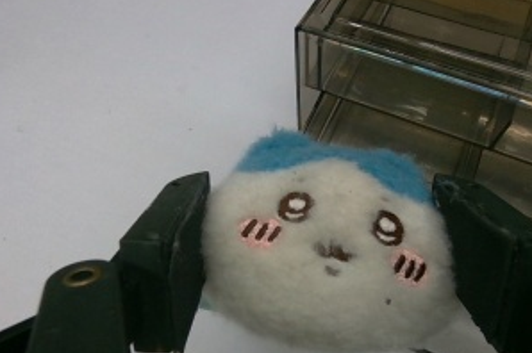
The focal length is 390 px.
How wide does the hand have to open to take the plush at column 329, row 261? [centimeters] Number only. 5.0
Work out how far the plush at column 329, row 261 is from the camera's viewpoint. [centimeters] Number only. 7.2
